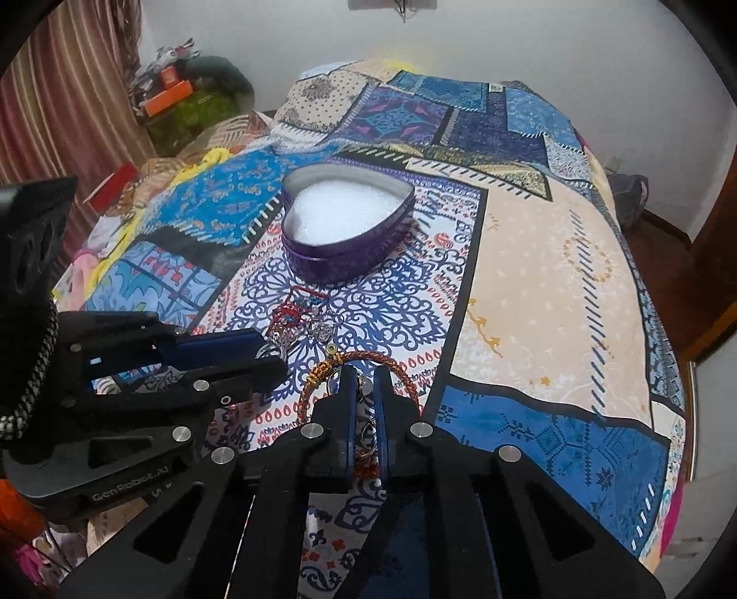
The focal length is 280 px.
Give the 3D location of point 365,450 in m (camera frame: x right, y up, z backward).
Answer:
(0.002, -0.062, -0.109)

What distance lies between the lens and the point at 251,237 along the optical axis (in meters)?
0.229

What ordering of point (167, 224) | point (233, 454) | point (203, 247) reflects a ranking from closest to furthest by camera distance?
1. point (233, 454)
2. point (203, 247)
3. point (167, 224)

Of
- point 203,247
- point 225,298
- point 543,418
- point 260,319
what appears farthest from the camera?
point 203,247

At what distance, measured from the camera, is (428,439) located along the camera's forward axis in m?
0.073

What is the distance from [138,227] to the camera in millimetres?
337

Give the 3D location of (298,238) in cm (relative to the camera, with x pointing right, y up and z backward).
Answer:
(-3.7, 4.1, -16.8)

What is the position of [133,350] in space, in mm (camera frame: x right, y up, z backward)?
(-113, -23, -108)

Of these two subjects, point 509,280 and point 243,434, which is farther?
point 509,280

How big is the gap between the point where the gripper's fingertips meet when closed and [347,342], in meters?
0.029

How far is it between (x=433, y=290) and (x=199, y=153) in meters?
1.146

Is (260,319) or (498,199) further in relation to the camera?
(498,199)

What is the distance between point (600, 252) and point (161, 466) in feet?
1.081

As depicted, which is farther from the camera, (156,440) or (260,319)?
(260,319)

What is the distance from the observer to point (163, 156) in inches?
51.92

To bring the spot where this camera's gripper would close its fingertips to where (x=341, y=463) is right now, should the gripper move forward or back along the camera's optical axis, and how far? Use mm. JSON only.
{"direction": "back", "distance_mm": 61}

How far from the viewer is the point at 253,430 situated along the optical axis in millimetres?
123

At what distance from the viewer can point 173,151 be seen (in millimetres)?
1278

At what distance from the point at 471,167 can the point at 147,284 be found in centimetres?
33.0

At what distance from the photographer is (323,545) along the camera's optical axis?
80 millimetres

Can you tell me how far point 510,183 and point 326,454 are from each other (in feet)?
0.973

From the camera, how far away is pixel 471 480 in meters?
0.061

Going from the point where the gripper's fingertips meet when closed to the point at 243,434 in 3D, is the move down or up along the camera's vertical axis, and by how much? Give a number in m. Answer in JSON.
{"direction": "down", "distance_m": 0.027}

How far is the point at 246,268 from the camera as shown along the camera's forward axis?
20.7cm

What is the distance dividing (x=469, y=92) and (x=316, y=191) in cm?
66.4

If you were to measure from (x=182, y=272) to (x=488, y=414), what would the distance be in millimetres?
236

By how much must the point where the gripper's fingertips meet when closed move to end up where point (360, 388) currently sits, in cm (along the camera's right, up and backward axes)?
(-0.1, -0.3, -0.1)
